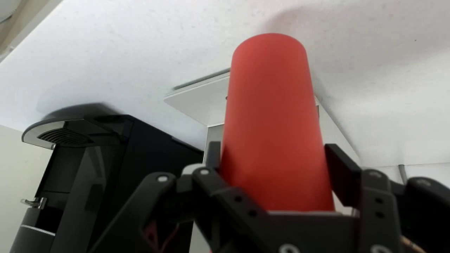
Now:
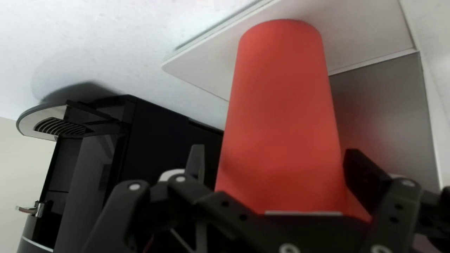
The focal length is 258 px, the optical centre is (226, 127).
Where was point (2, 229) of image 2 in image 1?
out of view
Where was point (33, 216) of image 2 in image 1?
[35, 208]
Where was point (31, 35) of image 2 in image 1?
[71, 69]
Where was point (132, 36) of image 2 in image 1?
[145, 77]
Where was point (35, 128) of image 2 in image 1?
[39, 136]
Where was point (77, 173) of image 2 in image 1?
[80, 174]
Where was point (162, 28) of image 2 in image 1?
[168, 75]
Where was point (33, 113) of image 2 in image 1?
[49, 123]
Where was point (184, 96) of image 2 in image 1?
[172, 119]
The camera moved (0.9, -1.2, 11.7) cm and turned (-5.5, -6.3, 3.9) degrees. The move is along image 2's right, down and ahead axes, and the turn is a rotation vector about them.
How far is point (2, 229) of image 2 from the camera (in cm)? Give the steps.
Same point in image 1: out of view, so can't triangulate
Estimated depth ≈ 80.3 cm
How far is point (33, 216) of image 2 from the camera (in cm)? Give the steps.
Same point in image 1: (35, 208)
Lens distortion: small
With the camera's turn undone = (35, 208) rotated by (5.5, 6.3, -3.9) degrees = (84, 188)
Shift in x = 84 − 33 = 51 px
Pixels from centre = 84 − 226 = -142 px
Depth = (focal length × move right − pixels from centre × move ahead) ÷ shift = (258 × 0.9 − (-142) × 11.7) ÷ 51 = (232.2 − (-1661.4)) ÷ 51 = 1893.6 ÷ 51 = 37.1 cm
